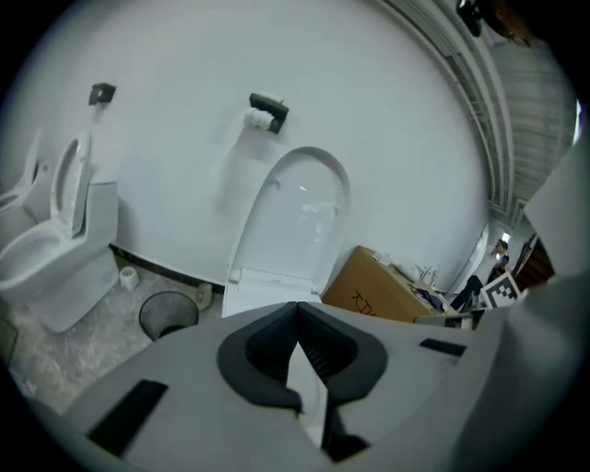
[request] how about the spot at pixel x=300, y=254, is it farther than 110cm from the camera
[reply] No.
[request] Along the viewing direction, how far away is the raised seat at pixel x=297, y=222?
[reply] 50.2cm.
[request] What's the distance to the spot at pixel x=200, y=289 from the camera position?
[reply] 74.8cm.
